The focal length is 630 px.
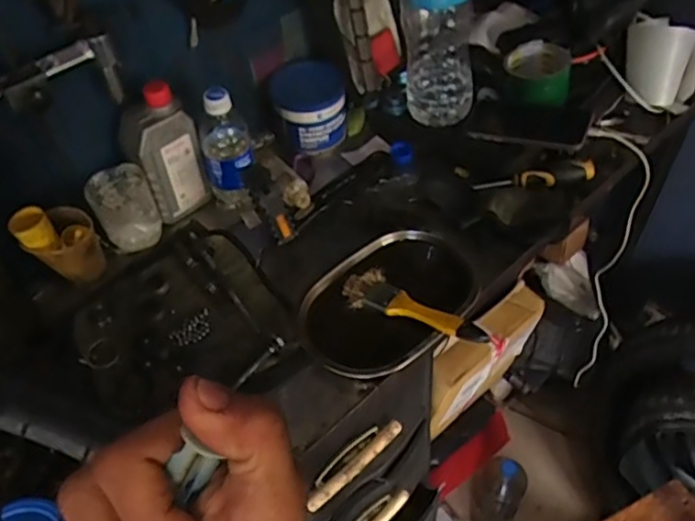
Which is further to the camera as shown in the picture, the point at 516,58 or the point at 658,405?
the point at 658,405

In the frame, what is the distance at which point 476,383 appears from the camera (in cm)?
113.1

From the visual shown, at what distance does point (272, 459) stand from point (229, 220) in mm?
660

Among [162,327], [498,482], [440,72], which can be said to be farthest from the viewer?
[498,482]

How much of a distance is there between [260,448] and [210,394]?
0.026 metres

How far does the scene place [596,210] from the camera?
48.64 inches

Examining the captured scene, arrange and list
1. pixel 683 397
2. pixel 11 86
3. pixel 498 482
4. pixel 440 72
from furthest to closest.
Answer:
pixel 498 482
pixel 683 397
pixel 440 72
pixel 11 86

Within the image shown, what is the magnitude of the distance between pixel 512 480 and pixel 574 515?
12.90 inches

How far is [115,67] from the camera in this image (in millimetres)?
697

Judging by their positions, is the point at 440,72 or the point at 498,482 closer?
the point at 440,72

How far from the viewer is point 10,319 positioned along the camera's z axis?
67.1 centimetres

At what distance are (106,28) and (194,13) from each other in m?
0.108

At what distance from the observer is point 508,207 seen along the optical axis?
2.463ft

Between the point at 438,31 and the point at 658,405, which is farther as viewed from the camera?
the point at 658,405

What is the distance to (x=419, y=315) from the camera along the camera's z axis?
681 millimetres

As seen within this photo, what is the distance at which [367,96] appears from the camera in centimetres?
90.5

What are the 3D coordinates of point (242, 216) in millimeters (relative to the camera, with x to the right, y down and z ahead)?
(-141, -58, 846)

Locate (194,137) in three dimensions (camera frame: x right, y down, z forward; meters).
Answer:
(-0.188, -0.152, 0.777)

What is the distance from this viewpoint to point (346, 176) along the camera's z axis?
2.765 ft

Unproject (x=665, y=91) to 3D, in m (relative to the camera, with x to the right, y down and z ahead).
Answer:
(0.477, -0.254, 0.948)

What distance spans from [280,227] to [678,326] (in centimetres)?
74.5

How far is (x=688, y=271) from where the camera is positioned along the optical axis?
1139mm

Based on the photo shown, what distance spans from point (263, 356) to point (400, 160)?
1.155 ft
